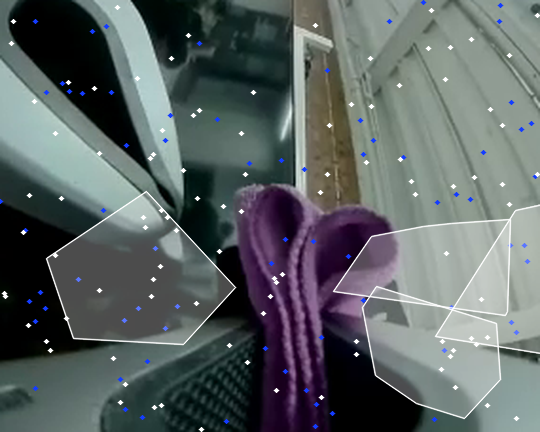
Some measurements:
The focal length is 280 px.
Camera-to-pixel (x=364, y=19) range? 259.8 centimeters
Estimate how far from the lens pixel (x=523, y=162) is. 95.7 centimeters
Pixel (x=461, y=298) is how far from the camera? 118.9 centimeters
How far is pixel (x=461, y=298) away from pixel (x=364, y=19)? 292.2 centimeters
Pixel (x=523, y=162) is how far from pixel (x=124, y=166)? 144.9 centimeters
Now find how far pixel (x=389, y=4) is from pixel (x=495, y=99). 180.2 centimeters
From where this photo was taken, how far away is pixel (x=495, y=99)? 110.7 centimeters
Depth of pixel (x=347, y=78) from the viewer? 198.8 centimeters
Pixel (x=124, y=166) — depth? 7.6 centimeters
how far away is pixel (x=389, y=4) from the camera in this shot 216.5 centimeters
